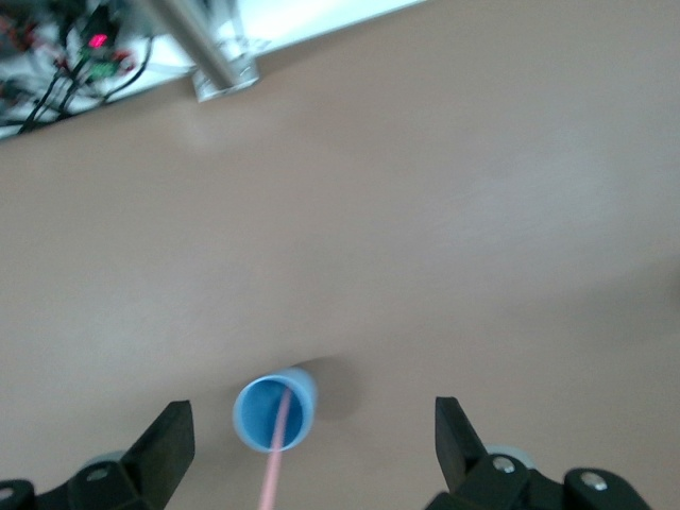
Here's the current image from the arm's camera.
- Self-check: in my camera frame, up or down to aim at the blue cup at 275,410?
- Down
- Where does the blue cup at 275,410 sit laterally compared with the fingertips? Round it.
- 7 centimetres to the left
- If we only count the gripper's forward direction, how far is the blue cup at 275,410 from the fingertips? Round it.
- Approx. 33 centimetres
